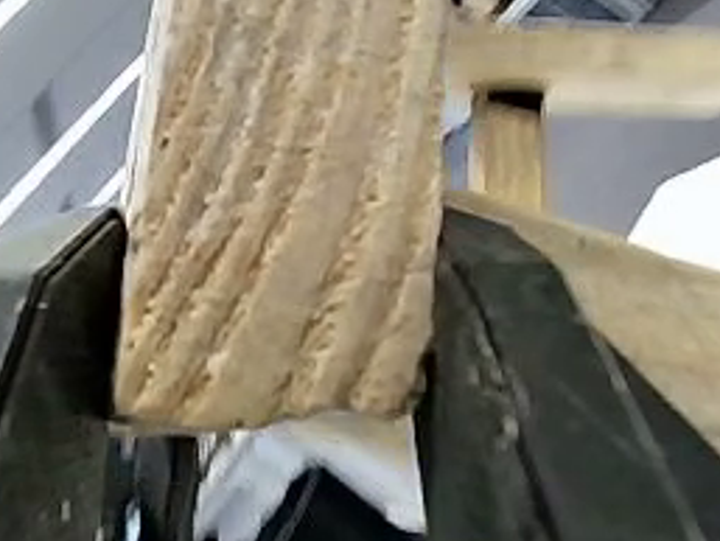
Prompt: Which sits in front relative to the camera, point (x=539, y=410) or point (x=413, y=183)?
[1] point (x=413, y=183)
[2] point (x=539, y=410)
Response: 2

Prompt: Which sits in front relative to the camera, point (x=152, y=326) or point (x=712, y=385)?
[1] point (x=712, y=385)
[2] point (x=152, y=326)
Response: 2

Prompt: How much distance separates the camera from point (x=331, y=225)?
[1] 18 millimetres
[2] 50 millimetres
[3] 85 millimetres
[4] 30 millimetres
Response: 3

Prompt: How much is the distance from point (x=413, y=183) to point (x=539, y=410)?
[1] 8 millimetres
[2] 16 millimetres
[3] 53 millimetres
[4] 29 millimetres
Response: 4

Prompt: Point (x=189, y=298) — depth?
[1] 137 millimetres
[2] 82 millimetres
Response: 2

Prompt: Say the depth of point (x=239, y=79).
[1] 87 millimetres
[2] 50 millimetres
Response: 1

